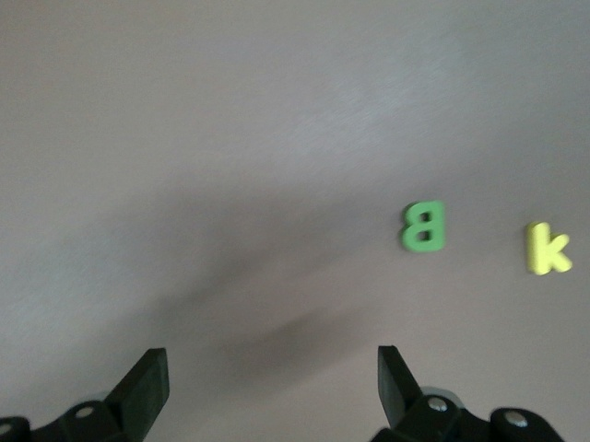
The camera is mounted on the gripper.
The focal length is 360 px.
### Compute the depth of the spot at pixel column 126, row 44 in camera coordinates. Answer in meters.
0.210

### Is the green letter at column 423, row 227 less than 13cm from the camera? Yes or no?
no

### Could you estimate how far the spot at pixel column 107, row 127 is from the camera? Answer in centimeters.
21.5

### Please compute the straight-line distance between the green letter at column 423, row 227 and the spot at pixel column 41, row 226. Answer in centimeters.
23.9

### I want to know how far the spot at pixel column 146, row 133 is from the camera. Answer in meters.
0.217

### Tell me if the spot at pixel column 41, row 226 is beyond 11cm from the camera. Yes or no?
yes

